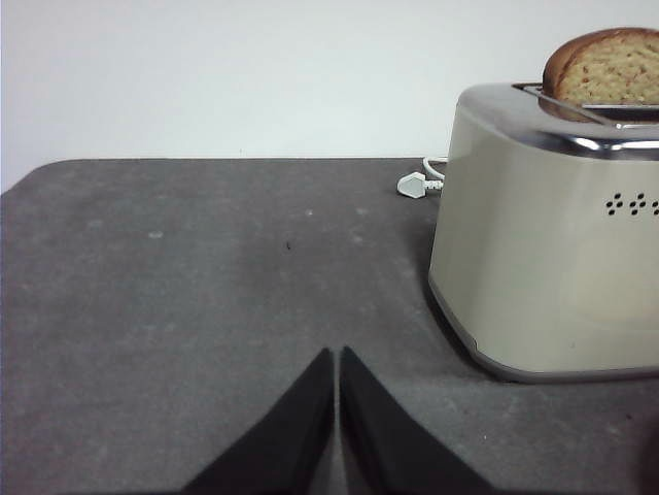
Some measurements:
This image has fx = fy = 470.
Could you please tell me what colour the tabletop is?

Dark grey

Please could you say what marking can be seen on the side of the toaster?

Clusters of small dark holes

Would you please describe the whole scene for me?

A cream toaster with a shiny metal top stands on the right of a dark surface, with a piece of bread sticking out of it. A white plug on a cable lies near the back of the surface, and a plain pale wall is behind. Dark, blurry gripper fingers show at the bottom of the photo.

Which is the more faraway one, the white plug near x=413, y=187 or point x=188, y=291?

The white plug near x=413, y=187.

